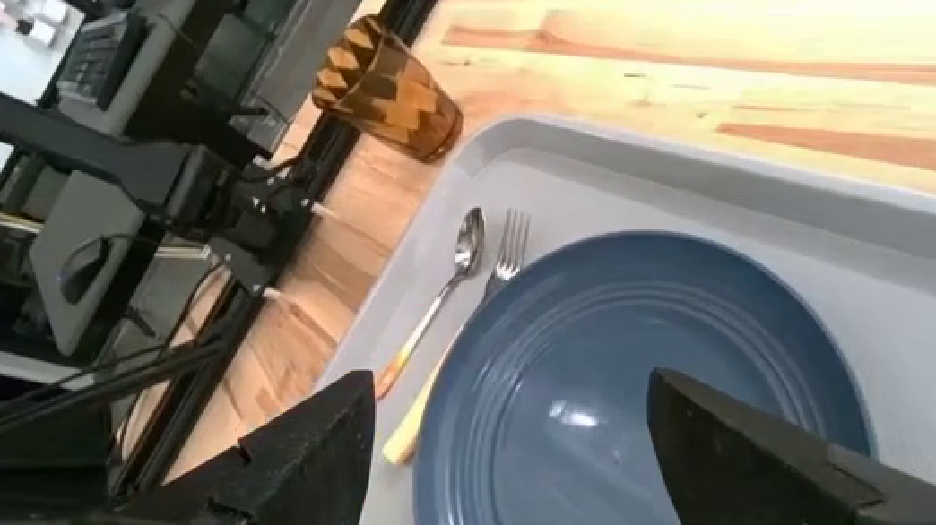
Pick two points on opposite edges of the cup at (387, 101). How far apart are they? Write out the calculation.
True size ≈ 7.5 cm
Edges: (363, 130), (419, 63)
Apparent size = sqrt((419 - 363)^2 + (130 - 63)^2) = 87 px
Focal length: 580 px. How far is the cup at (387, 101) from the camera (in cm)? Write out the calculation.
Depth = focal length * true size / apparent size = 580 * 7.5 / 87 = 50.0 cm
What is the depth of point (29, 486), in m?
2.64
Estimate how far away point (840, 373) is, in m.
0.25
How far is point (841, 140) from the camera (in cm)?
31.2
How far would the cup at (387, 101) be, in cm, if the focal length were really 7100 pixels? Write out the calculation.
Depth = focal length * true size / apparent size = 7100 * 7.5 / 87 = 612.1 cm
